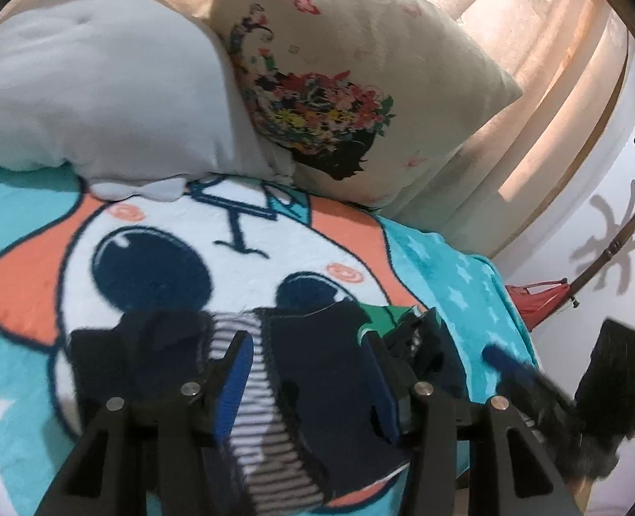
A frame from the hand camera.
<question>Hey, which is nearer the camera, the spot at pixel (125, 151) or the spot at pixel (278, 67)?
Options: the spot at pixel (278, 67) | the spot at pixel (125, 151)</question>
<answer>the spot at pixel (125, 151)</answer>
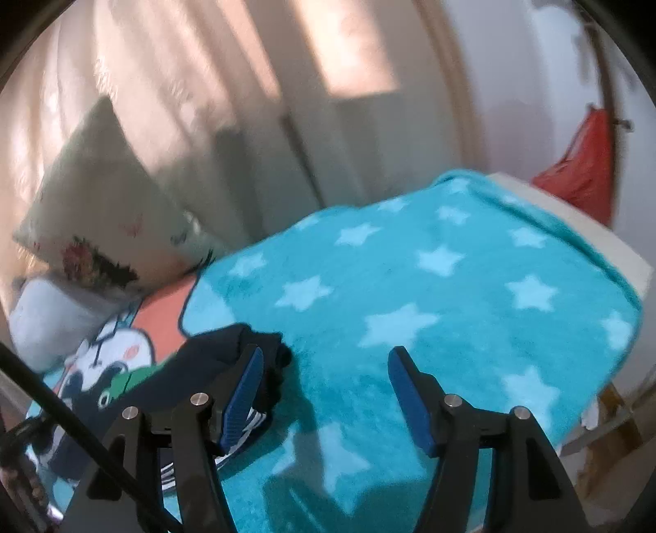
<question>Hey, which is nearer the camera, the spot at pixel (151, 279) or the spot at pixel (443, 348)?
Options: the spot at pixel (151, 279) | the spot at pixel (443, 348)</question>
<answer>the spot at pixel (443, 348)</answer>
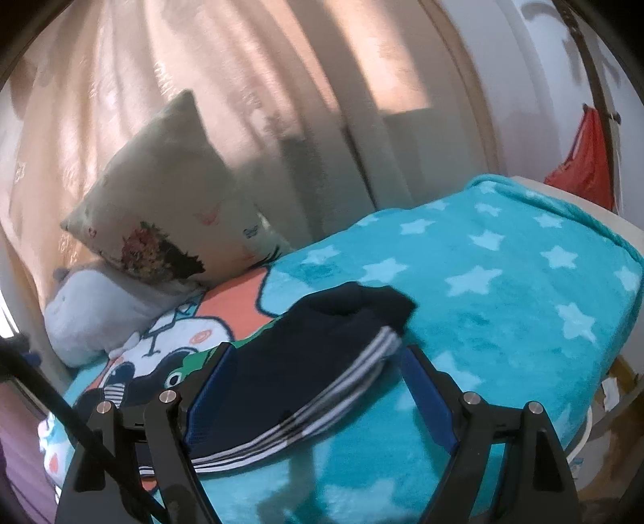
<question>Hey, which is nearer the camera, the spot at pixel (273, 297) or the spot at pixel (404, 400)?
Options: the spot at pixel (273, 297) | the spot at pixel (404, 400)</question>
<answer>the spot at pixel (404, 400)</answer>
